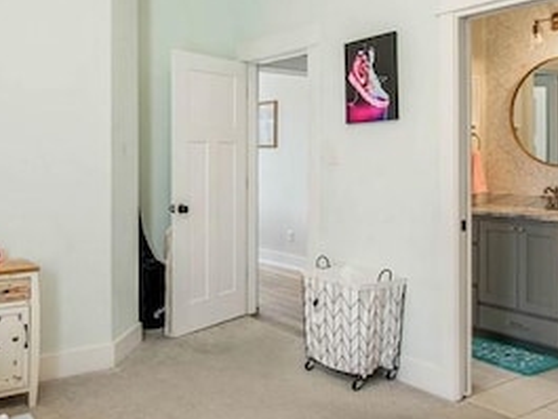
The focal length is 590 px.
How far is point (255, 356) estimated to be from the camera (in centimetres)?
385

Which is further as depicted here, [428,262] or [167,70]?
[167,70]

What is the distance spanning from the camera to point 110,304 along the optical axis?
3.57 m

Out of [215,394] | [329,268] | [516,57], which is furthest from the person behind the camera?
[516,57]

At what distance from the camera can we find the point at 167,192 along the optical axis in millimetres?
4453

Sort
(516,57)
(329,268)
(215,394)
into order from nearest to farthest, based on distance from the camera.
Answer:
1. (215,394)
2. (329,268)
3. (516,57)

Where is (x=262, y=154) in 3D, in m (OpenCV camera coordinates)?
(-0.23, -0.69, 7.13)

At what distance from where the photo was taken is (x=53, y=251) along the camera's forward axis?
3388mm

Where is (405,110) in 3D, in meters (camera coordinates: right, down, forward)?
(0.72, -0.58, 3.39)

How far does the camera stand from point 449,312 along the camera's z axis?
10.6ft

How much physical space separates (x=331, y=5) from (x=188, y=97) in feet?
3.94

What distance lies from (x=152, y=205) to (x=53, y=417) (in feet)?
6.07

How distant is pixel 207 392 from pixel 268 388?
0.34 metres

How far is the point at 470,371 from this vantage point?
3.40 m

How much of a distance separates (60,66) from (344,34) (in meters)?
1.78

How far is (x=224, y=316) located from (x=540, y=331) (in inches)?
86.8

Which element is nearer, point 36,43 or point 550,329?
point 36,43

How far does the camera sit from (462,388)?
3274 millimetres

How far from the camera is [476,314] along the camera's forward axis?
14.5 ft

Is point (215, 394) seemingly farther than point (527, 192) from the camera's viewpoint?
No

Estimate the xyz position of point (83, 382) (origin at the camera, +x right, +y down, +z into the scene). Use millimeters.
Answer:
(-1127, 974, 3358)

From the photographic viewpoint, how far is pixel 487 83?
4812mm

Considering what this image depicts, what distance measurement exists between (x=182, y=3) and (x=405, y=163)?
2.24 metres
